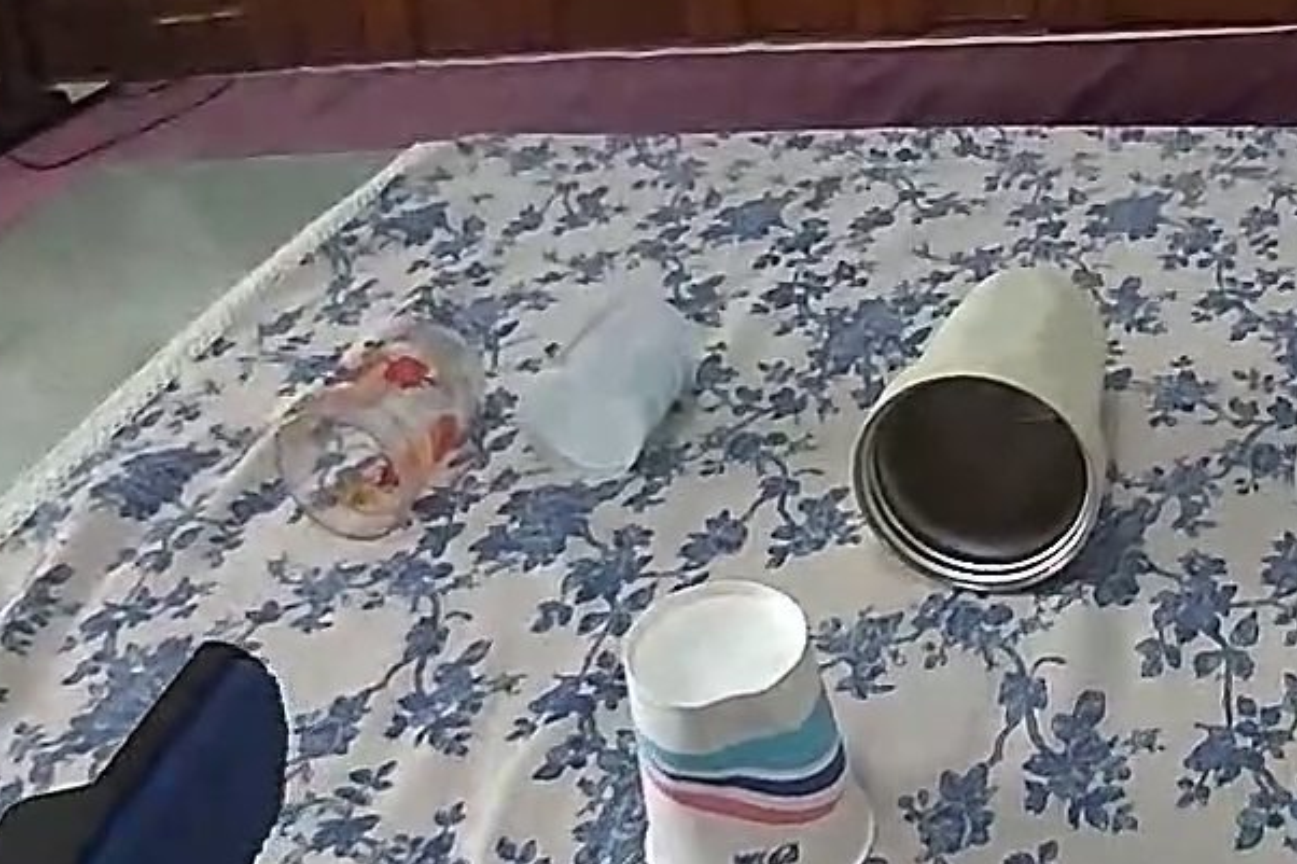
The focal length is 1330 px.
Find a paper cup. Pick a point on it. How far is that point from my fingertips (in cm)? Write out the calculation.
Where the fingertips would meet: pixel (832, 657), depth ≈ 12.9 cm
Paper cup: pixel (750, 798), depth ≈ 35.6 cm
Forward = object depth - fingertip depth = 35.6 - 12.9 = 22.7 cm
Right of the fingertips ≈ -2.1 cm
Down from the fingertips ≈ 10.7 cm
Straight-line distance = √(forward² + right² + down²) = √(22.7² + (-2.1)² + 10.7²) = 25.2 cm
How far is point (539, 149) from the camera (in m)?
0.995
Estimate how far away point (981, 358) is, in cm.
48.0
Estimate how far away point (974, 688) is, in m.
0.451
